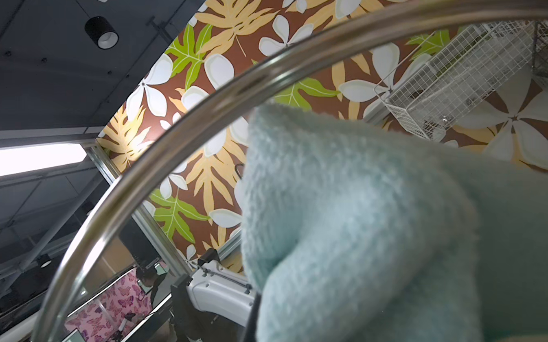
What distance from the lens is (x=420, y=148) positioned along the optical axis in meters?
0.063

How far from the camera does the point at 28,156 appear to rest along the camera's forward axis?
691 mm

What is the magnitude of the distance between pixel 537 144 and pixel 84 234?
86.7 centimetres

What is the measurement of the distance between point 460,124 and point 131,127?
93.9cm

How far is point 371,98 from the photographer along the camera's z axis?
695mm

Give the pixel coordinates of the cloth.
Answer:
[413, 239]

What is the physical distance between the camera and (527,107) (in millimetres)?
622

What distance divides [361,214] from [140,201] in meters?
0.057

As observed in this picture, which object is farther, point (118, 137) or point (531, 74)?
point (118, 137)

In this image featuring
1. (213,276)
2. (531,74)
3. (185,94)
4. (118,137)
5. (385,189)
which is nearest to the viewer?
(385,189)

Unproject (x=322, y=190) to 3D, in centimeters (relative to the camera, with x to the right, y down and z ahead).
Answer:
(1.1, 0.4, 6.1)

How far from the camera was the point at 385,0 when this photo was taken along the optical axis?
0.655m

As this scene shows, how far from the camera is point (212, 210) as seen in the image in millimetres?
853

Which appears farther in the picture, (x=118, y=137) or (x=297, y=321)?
(x=118, y=137)

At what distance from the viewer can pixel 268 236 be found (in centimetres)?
7.1

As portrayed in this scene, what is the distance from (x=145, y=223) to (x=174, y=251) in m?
0.123

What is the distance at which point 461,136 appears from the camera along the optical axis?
665 mm

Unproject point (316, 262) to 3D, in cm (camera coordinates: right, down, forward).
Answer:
(0.9, 1.8, 6.1)
